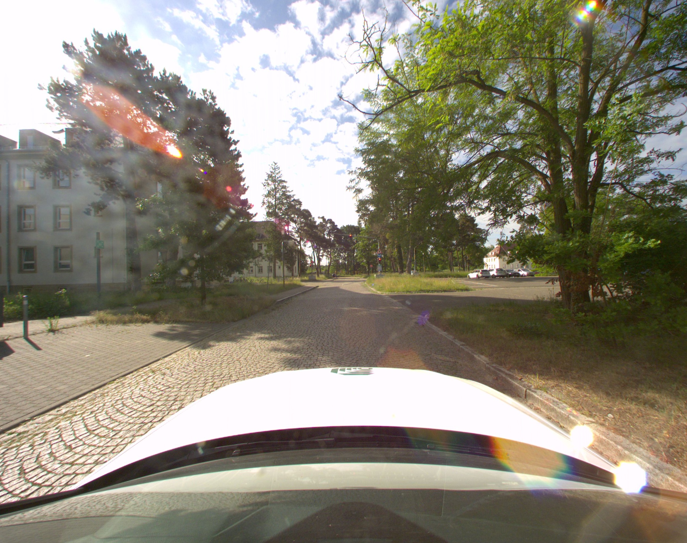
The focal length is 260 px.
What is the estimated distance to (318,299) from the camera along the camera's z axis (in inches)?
594

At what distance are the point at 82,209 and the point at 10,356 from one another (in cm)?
2353

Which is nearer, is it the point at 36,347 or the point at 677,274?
the point at 677,274

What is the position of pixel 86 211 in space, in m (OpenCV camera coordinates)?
(-19.39, -4.28, 19.05)

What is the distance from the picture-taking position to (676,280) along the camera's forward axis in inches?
225

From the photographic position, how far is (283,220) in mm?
52103

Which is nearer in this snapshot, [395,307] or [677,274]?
[677,274]

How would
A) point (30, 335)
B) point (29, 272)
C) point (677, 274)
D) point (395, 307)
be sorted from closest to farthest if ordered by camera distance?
point (677, 274)
point (30, 335)
point (395, 307)
point (29, 272)

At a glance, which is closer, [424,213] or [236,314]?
[424,213]

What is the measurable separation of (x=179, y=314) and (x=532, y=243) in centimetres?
1088

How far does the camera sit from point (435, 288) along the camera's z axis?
18.8 m

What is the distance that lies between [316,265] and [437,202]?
5661 cm

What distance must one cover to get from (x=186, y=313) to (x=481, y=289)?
18.3m

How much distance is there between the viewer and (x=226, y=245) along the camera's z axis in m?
11.9

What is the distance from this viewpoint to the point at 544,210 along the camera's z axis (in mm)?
7614

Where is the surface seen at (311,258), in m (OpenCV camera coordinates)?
(-8.65, -2.62, 59.68)

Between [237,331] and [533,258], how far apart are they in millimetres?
7321

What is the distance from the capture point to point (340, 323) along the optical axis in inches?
308

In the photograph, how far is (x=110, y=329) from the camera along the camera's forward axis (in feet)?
25.8

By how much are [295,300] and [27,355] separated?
10.4 m

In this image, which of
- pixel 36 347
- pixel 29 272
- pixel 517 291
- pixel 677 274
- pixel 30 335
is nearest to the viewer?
pixel 677 274

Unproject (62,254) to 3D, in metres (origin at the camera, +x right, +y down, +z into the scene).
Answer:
(-24.78, -1.31, 22.25)

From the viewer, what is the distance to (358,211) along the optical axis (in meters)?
10.2
